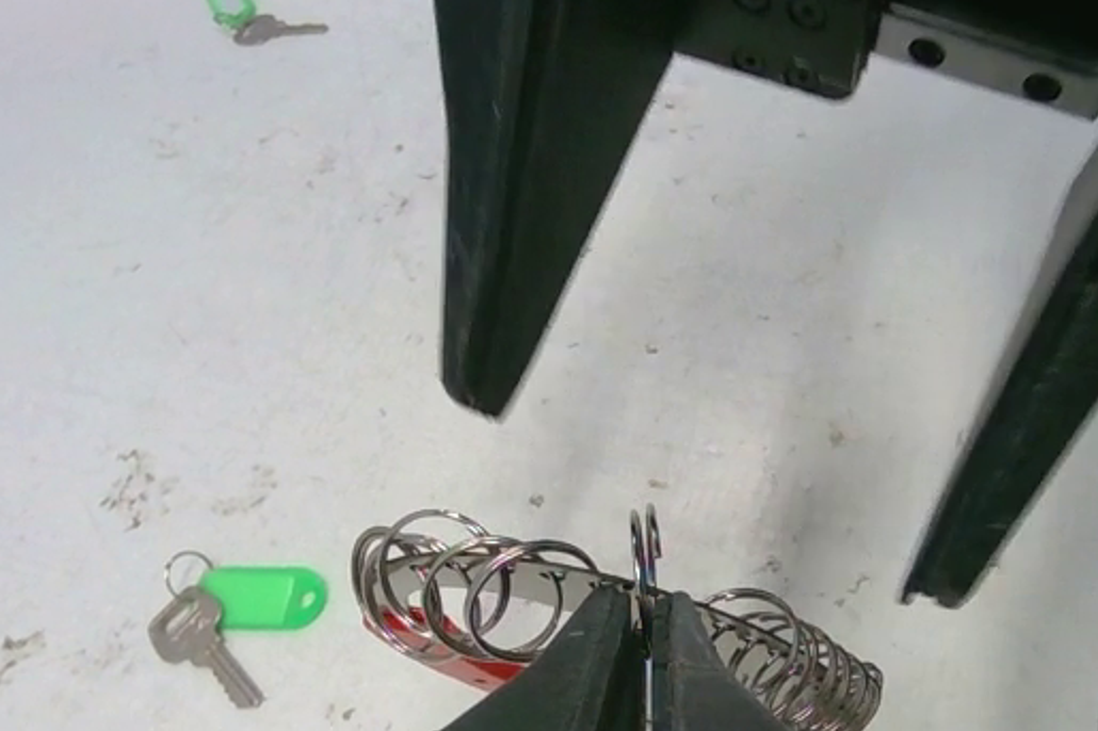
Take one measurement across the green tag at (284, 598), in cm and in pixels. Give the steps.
True size ≈ 3.7 cm
Edge pixels: (218, 598), (325, 598)
Apparent size = 325 - 218 = 107 px
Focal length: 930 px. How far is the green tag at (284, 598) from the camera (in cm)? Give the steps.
Distance = focal length * true size / apparent size = 930 * 3.7 / 107 = 32.2 cm
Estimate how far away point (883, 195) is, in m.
0.39
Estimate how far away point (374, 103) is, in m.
0.46
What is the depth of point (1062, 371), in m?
0.11
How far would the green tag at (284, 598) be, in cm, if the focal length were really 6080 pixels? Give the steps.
Distance = focal length * true size / apparent size = 6080 * 3.7 / 107 = 210.2 cm
